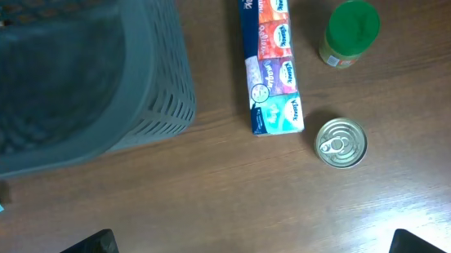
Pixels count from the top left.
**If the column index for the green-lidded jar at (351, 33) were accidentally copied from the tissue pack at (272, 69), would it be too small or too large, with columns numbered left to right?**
too small

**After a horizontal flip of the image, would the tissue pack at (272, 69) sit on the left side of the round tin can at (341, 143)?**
no

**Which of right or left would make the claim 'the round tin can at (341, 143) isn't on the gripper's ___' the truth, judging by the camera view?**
left

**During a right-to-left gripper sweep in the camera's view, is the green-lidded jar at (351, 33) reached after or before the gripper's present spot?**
before

